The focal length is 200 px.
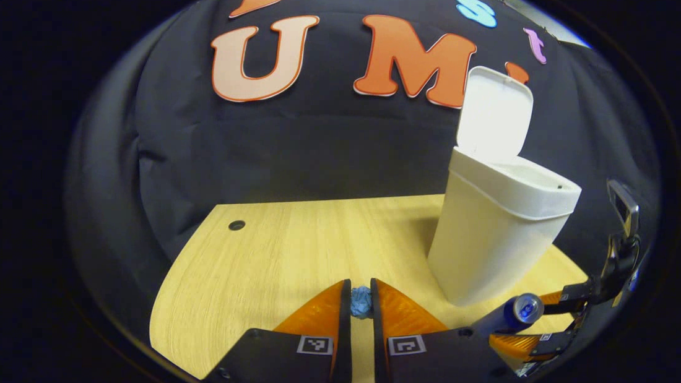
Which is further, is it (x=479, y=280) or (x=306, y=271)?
(x=306, y=271)

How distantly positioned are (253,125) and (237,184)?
0.207m

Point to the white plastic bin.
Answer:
(495,237)

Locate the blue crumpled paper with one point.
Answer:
(361,301)

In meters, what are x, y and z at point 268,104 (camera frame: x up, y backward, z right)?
(0.238, -0.417, -0.177)

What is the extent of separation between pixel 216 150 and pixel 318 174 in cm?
31.0

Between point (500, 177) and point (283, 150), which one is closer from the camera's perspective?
point (500, 177)

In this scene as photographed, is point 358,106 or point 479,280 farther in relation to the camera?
point 358,106

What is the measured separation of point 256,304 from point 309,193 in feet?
1.298

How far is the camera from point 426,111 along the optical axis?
492 millimetres

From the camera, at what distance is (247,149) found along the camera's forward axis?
18.92 inches

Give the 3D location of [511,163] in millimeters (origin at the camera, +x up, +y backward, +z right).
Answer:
(71, -293, 348)

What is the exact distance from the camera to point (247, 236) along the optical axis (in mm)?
496

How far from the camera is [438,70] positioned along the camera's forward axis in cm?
40.5

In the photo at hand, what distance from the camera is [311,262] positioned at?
432 millimetres

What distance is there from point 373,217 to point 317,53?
21.19 inches

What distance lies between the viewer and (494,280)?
0.228 metres

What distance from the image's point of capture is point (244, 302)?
0.312m

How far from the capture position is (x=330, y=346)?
52 mm
